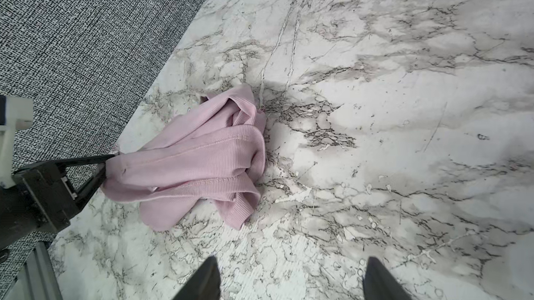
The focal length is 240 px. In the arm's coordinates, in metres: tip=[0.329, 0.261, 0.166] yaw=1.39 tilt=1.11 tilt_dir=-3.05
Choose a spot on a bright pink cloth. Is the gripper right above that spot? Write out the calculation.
Bright pink cloth: pixel (202, 160)
Where the gripper would land: (376, 286)
Error right in the picture ≈ -0.164 m
Error up in the picture ≈ 0.123 m
Picture right, in the arm's axes = (cos(yaw), sin(yaw)) = (cos(1.39), sin(1.39)) = (0.180, 0.984)
Picture up, in the arm's axes = (-sin(yaw), cos(yaw)) = (-0.984, 0.180)
Move = error right · picture right + error up · picture up = -0.164 · (0.180, 0.984) + 0.123 · (-0.984, 0.180) = (-0.151, -0.139) m
Target = tip + move = (0.329, 0.261) + (-0.151, -0.139) = (0.178, 0.122) m
Distance to move = √((-0.151)² + (-0.139)²) = 0.205 m
Lined up (within 0.02 m)? 0.205 ≥ 0.02, so no
